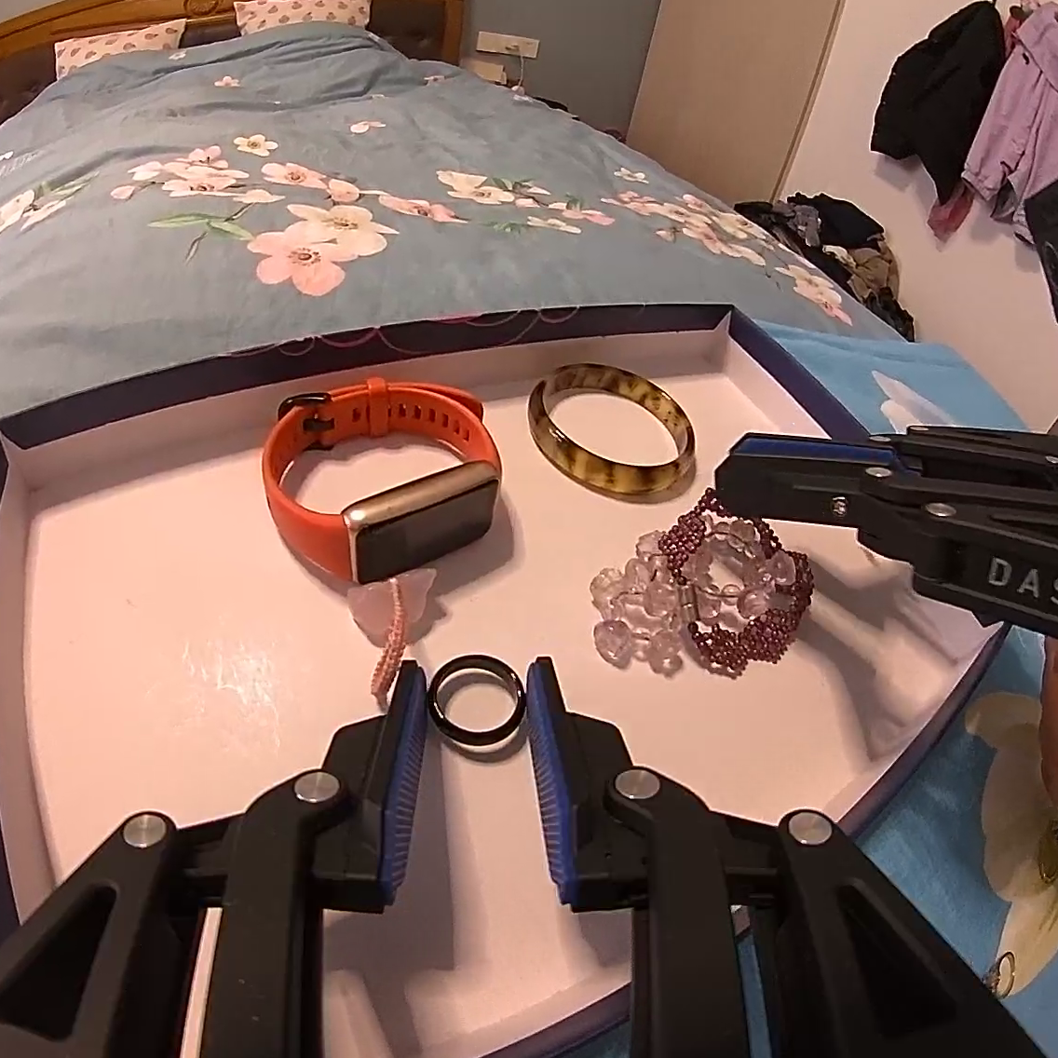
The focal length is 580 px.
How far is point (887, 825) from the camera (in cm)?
11.9
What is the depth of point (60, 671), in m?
0.116
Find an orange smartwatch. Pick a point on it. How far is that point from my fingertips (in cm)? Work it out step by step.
Where the fingertips would meet: pixel (472, 681), depth ≈ 13.1 cm
Orange smartwatch: pixel (397, 530), depth ≈ 13.6 cm
Forward = object depth − fingertip depth = 13.6 − 13.1 = 0.5 cm
Right of the fingertips ≈ -1.8 cm
Down from the fingertips ≈ -3.5 cm
Straight-line distance = √(forward² + right² + down²) = √(0.5² + (-1.8)² + (-3.5)²) = 4.0 cm
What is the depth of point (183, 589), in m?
0.137
